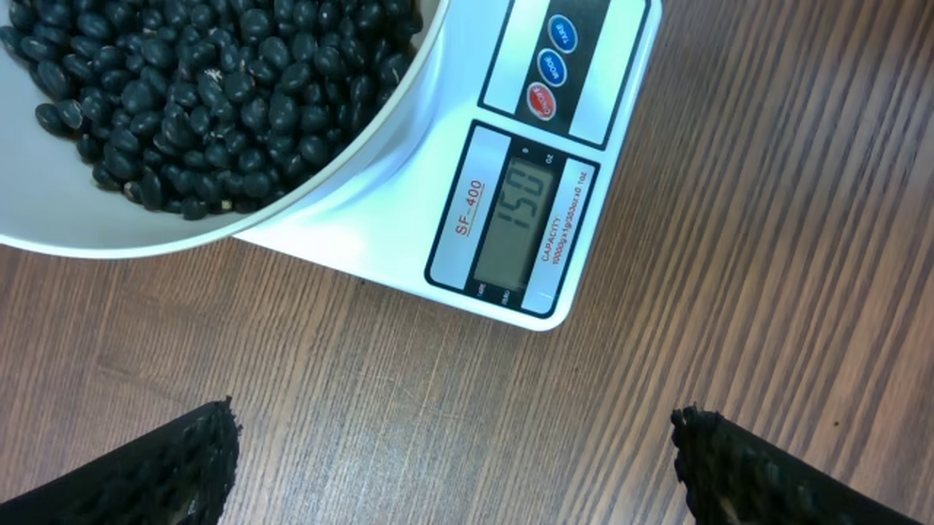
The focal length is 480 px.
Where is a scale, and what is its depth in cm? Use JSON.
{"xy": [458, 223], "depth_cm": 18.8}
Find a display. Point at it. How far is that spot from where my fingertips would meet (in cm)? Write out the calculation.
Where the fingertips would meet: pixel (463, 431), depth ≈ 9.5 cm
Display: pixel (520, 210), depth ≈ 19.1 cm
Ahead = object depth − fingertip depth = 19.1 − 9.5 = 9.6 cm
Right of the fingertips ≈ 2.2 cm
Down from the fingertips ≈ -5.5 cm
Straight-line distance = √(ahead² + right² + down²) = √(9.6² + 2.2² + (-5.5)²) = 11.3 cm
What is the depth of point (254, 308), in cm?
21.1
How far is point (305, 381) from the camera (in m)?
0.211
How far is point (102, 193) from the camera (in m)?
0.153
